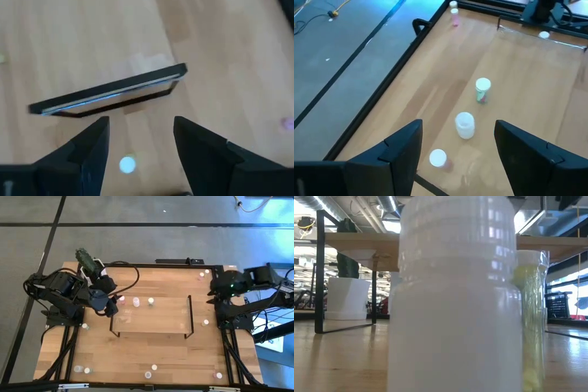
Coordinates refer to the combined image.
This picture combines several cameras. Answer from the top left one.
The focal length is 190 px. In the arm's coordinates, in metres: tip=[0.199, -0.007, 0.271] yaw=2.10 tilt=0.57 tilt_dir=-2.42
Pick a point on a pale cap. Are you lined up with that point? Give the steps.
Pale cap: pixel (127, 164)
Where the gripper would land: (145, 126)
Error right in the image ≈ -0.032 m
Error up in the image ≈ -0.066 m
Image right, in the arm's axes = (cos(yaw), sin(yaw)) = (cos(2.10), sin(2.10)) = (-0.505, 0.863)
Image up, in the arm's axes = (-sin(yaw), cos(yaw)) = (-0.863, -0.505)
Move = error right * image right + error up * image up = -0.032 * (-0.505, 0.863) + (-0.066) * (-0.863, -0.505) = (0.073, 0.006) m
New position = tip + move = (0.199, -0.007) + (0.073, 0.006) = (0.272, -0.001) m
Length of the move = sqrt(0.073^2 + 0.006^2) = 0.073 m
Lined up (within 0.02 m)? 0.073 >= 0.02, so no
